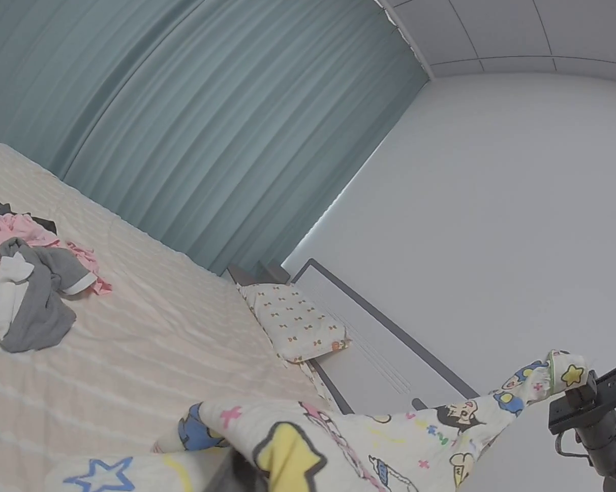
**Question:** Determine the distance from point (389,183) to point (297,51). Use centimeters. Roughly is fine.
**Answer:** approximately 112 centimeters

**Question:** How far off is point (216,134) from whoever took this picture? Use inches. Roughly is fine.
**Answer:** approximately 62 inches

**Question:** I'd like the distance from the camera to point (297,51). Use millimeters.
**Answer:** approximately 1624 millimeters

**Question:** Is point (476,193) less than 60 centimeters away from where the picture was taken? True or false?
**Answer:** false

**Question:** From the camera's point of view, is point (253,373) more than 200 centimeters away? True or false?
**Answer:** false

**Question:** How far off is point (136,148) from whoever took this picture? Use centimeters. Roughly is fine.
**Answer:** approximately 136 centimeters

